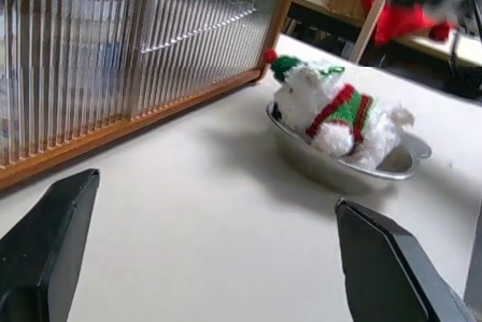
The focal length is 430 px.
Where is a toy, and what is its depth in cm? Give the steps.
Pixel: (340, 121)
Opposite edges: (272, 69), (392, 150)
Size in pixels = √((392 − 272)² + (150 − 69)²) = 145 px
Actual size ≈ 12.5 cm
Depth = focal length × actual size ÷ size in pixels = 430 × 12.5 ÷ 145 = 37.1 cm
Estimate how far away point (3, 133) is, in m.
0.26
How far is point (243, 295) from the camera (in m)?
0.25
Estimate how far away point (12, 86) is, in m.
0.24
